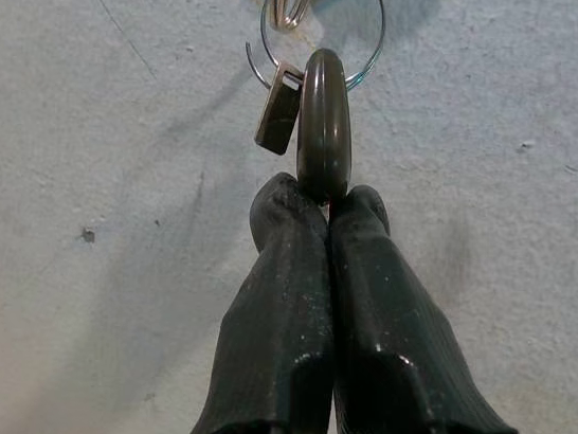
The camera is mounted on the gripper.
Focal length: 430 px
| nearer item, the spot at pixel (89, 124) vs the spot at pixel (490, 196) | the spot at pixel (490, 196) |
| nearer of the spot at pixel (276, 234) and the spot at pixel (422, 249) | the spot at pixel (276, 234) |
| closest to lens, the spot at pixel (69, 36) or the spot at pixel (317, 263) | the spot at pixel (317, 263) |
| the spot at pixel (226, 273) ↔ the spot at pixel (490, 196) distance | 0.10 m |
